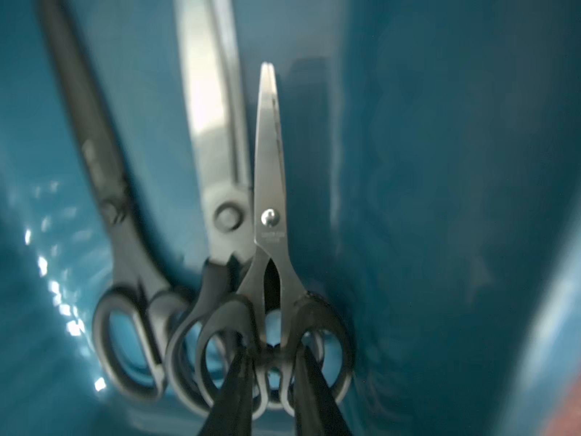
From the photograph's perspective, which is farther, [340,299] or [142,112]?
[340,299]

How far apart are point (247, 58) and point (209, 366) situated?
0.391ft

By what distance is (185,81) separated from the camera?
2.95 inches

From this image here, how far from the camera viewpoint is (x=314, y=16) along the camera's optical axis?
6.9 centimetres

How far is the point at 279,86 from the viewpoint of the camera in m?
0.077

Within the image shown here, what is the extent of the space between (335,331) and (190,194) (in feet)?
0.244

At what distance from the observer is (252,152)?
85 millimetres

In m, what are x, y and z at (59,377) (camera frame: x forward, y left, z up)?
(0.133, 0.135, -0.087)

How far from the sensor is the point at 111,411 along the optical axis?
14.7 cm

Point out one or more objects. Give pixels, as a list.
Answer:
- storage box (452, 189)

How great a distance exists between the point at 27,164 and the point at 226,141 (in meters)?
0.084

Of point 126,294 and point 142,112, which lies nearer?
point 142,112

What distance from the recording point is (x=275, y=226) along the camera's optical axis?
0.086 metres

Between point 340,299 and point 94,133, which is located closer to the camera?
point 94,133

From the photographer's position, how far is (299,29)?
7.1 centimetres

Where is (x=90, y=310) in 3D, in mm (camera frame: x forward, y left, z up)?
(121, 106, -46)

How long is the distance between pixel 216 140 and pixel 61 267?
0.339 feet

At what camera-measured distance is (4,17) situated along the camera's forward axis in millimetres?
70
